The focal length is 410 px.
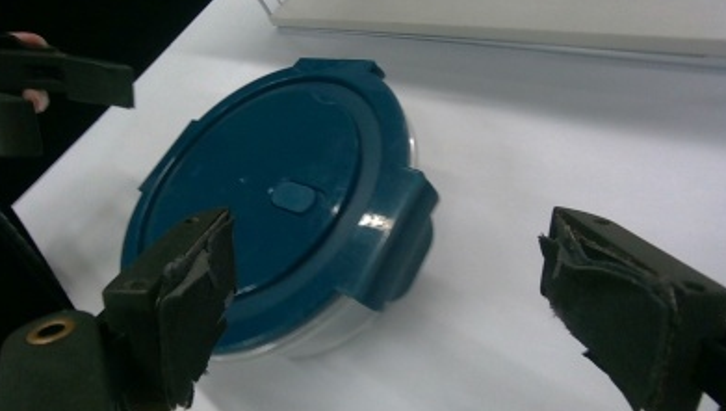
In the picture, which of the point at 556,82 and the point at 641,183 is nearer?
the point at 641,183

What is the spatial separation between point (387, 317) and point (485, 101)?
0.448 feet

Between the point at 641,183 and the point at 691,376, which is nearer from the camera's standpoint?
the point at 691,376

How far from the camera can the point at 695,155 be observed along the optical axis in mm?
176

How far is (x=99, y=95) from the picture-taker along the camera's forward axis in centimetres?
22.3

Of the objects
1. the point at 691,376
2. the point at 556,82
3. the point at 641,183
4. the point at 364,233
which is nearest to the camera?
the point at 691,376

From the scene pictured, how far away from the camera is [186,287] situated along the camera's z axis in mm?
72

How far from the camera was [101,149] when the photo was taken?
0.404 metres

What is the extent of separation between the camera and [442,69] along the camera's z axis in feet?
0.872

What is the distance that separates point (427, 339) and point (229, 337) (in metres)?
0.088

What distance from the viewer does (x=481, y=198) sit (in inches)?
8.15

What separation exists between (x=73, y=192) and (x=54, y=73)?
0.209 m

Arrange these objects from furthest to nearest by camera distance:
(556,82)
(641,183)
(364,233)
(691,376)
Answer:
(556,82), (641,183), (364,233), (691,376)

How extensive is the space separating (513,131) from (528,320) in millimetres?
102

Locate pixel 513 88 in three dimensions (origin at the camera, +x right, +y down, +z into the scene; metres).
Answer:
(0.087, -0.067, 0.234)

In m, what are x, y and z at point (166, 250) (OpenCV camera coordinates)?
(-0.038, 0.009, 0.076)

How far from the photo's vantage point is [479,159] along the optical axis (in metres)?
0.219

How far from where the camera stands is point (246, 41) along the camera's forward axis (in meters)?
0.397

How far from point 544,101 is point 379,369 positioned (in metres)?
0.164

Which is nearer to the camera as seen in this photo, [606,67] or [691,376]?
[691,376]

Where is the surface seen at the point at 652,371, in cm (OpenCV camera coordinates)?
(4.7, 2.7, 6.6)

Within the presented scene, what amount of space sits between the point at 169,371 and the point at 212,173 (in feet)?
0.447

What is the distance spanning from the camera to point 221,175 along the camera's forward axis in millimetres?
185
